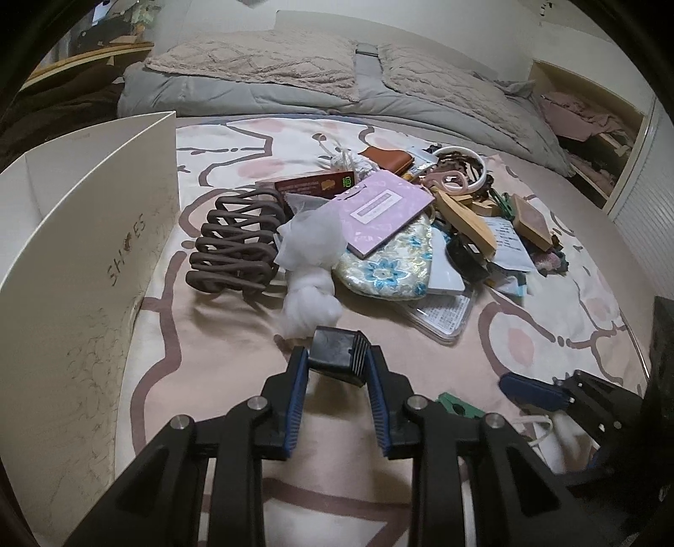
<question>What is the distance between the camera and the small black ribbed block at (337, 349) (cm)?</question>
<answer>11.5 centimeters</answer>
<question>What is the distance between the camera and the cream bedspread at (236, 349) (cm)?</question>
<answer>15.0 centimeters</answer>
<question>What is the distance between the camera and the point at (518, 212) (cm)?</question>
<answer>25.2 centimeters</answer>
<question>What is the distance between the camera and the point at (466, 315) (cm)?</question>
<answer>19.0 centimeters</answer>
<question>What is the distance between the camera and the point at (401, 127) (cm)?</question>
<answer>65.8 centimeters</answer>
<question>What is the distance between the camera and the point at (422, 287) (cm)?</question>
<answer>16.8 centimeters</answer>
